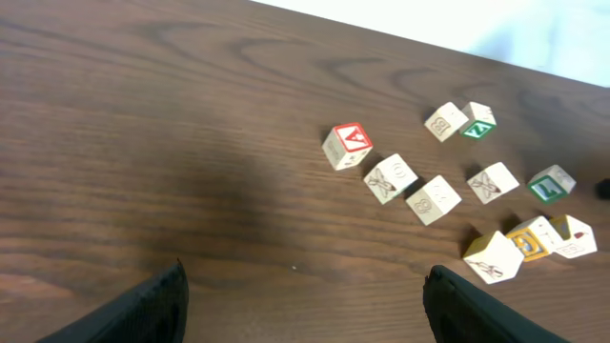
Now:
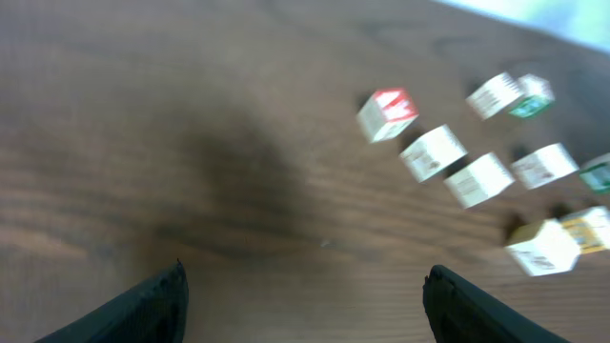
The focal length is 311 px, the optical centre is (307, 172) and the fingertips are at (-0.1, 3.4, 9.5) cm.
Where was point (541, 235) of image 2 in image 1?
[491, 246]
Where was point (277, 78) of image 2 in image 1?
[246, 119]
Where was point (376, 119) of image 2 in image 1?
[337, 151]
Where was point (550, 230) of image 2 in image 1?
[498, 240]
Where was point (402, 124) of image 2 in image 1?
[361, 154]
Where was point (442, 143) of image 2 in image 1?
[396, 169]
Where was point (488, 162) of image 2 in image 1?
[440, 183]
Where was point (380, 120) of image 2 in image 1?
[340, 152]
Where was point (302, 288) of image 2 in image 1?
[275, 311]
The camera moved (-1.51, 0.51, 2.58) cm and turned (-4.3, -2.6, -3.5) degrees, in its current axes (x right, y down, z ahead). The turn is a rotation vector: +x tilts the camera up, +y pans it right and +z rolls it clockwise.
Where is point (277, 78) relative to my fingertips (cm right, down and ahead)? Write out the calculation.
Same point in image 1: (246, 119)
Lens distortion: small
Without the rotation = (246, 119) rotated by (4.3, 2.6, 3.5) degrees = (264, 92)
Disparity in y = 92 - 78 = 14 px
Pixels from centre = 92 - 172 = -80 px
Depth = (focal length * move down - pixels from centre * move ahead) / disparity = (311 * 0.51 - (-80) * 2.58) / 14 = (158.61 - (-206.4)) / 14 = 365.01 / 14 = 26.1 cm
Right of the camera = (x - centre x) * depth / focal length = (277 - 307) * 26.1 / 311 = -2.5 cm
Down from the camera = (y - centre y) * depth / focal length = (78 - 172) * 26.1 / 311 = -7.9 cm
Offset = (right, down, depth) - fingertips = (-2.5, -7.9, 26.1) - (-0.1, 3.4, 9.5) = (-2.4, -11.3, 16.6) cm
Is that point where the fingertips would close? no
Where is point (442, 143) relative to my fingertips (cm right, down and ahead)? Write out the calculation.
Same point in image 1: (396, 169)
Lens distortion: small
Without the rotation = (396, 169) rotated by (4.3, 2.6, 3.5) degrees = (412, 151)
Disparity in x = 412 - 442 = -30 px
Pixels from centre = 412 - 307 = 105 px
Depth = (focal length * move right - pixels from centre * move ahead) / disparity = (311 * (-1.51) - 105 * 2.58) / (-30) = (-469.61 - 270.9) / (-30) = -740.51 / (-30) = 24.7 cm
Right of the camera = (x - centre x) * depth / focal length = (442 - 307) * 24.7 / 311 = 10.7 cm
Down from the camera = (y - centre y) * depth / focal length = (143 - 172) * 24.7 / 311 = -2.3 cm
Offset = (right, down, depth) - fingertips = (10.7, -2.3, 24.7) - (-0.1, 3.4, 9.5) = (10.8, -5.7, 15.2) cm
Is that point where the fingertips would close? no
